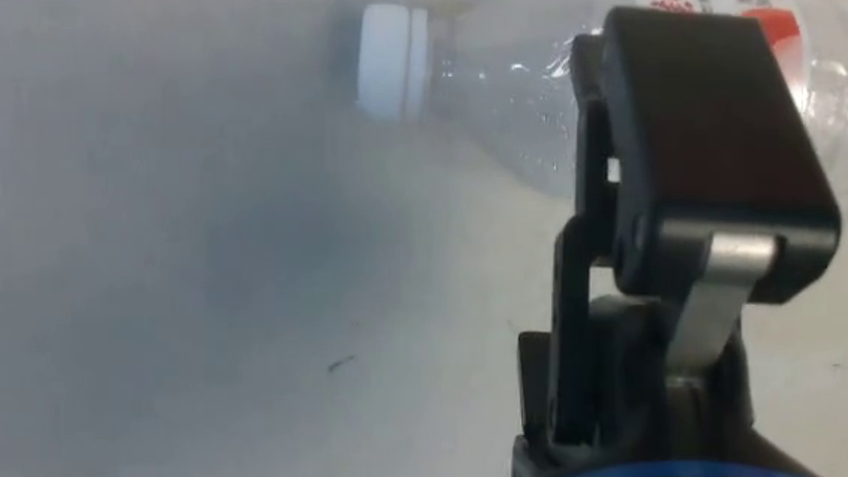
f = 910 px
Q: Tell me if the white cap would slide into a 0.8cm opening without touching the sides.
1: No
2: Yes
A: 1
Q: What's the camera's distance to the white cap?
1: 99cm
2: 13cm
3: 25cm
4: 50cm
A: 3
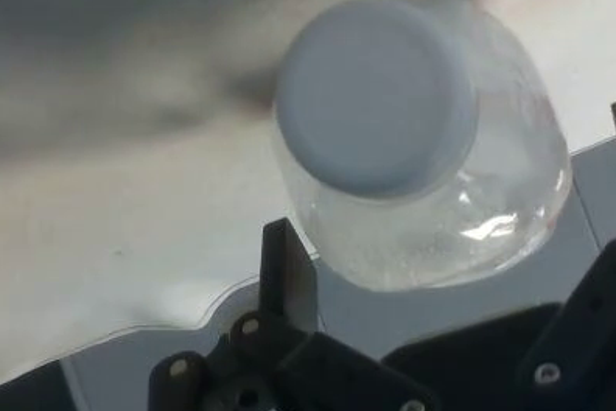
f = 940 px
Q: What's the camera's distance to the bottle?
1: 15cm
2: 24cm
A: 1
